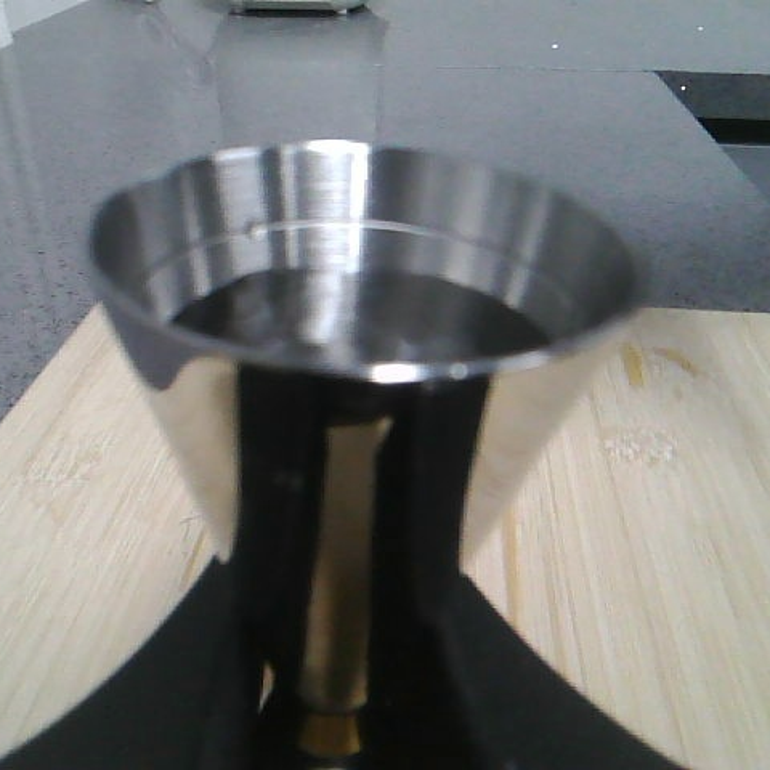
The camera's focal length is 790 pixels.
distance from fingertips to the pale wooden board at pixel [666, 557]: 11.0 cm.
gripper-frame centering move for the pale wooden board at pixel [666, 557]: 8.1 cm to the right, then 4.1 cm down.
